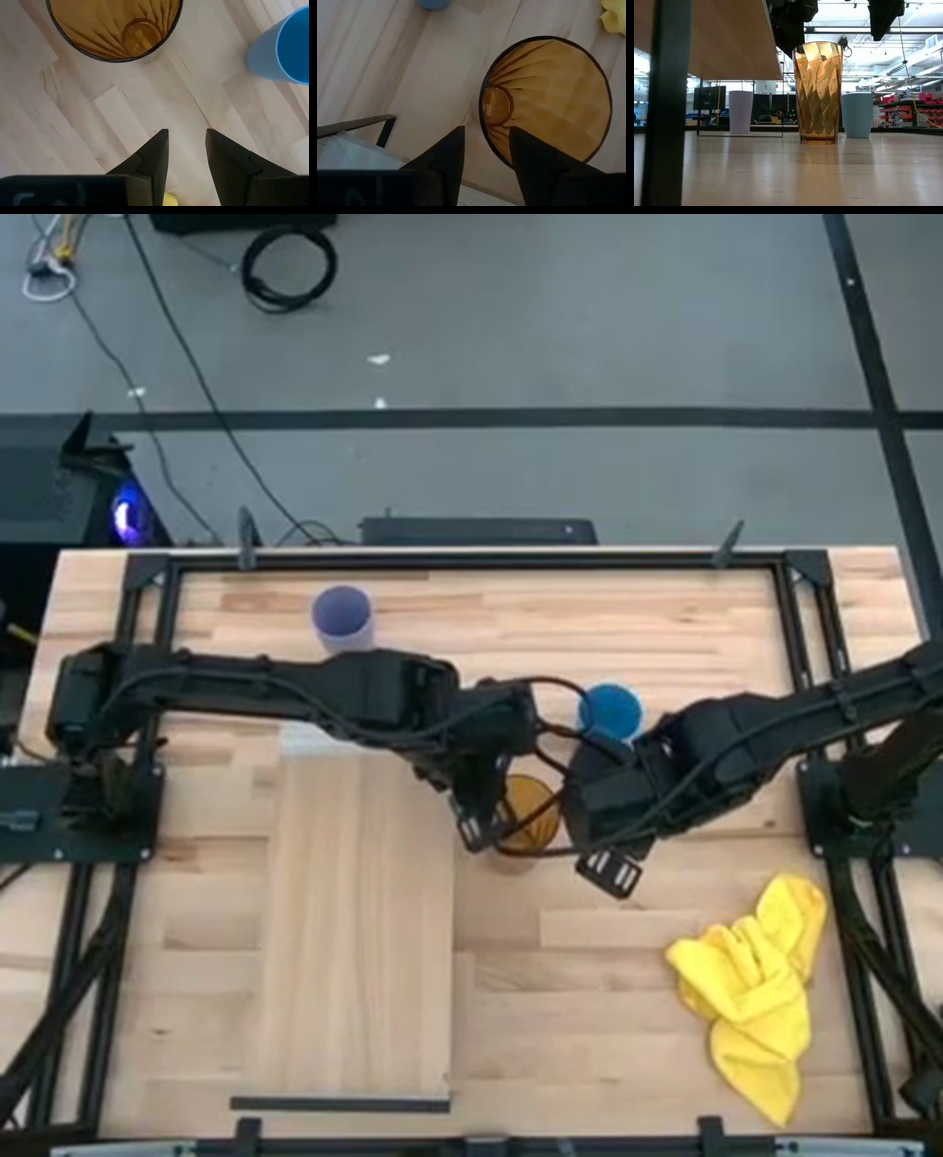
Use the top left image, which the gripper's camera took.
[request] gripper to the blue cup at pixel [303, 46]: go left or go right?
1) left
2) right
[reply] 2)
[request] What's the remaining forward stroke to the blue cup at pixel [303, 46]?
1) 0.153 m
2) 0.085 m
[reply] 1)
